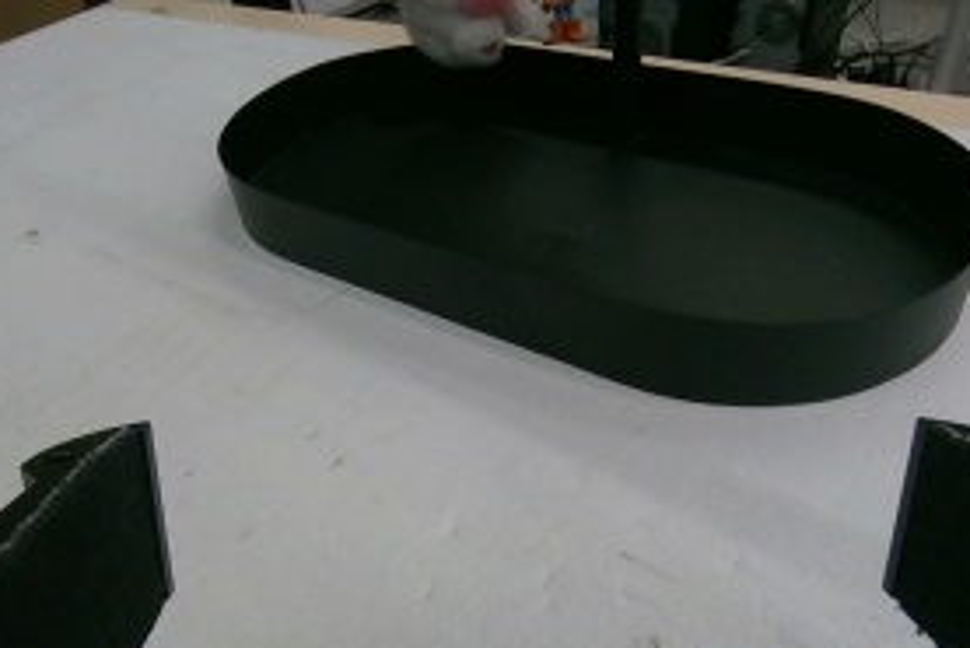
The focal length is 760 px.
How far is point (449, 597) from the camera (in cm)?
18.3
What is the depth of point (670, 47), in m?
1.378
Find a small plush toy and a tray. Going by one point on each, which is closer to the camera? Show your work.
Small plush toy: pixel (463, 43), depth ~ 33.3 cm
Tray: pixel (698, 232), depth ~ 28.2 cm
Compare the depths: 28.2 < 33.3
Answer: tray
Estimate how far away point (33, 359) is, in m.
0.274
